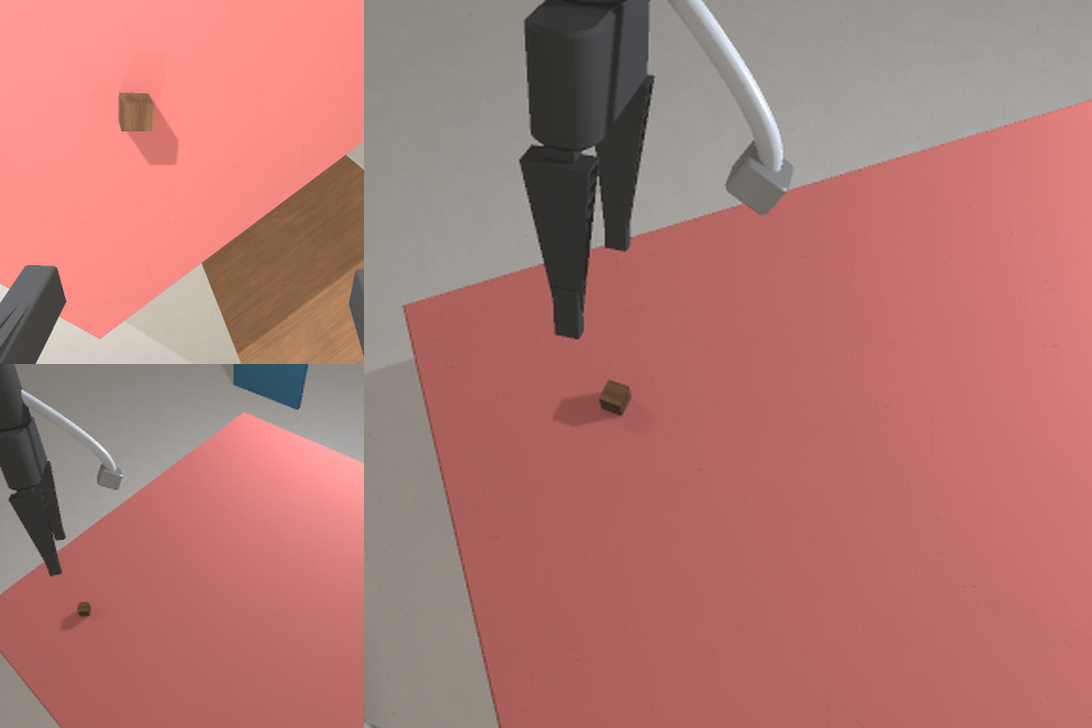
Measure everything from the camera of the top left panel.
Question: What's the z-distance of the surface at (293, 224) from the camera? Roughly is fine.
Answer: Estimated at 81 cm.

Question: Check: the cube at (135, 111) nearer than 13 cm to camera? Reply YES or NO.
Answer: NO

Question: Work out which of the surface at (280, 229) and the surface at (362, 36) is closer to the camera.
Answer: The surface at (362, 36), it seems.

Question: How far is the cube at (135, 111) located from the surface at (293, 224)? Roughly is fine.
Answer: About 61 cm, straight-line.

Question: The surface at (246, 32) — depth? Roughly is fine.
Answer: 27 cm.

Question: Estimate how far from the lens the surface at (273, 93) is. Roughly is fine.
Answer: Somewhere near 30 cm.

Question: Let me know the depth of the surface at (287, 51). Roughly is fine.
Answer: Estimated at 28 cm.

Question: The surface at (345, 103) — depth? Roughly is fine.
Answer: About 32 cm.

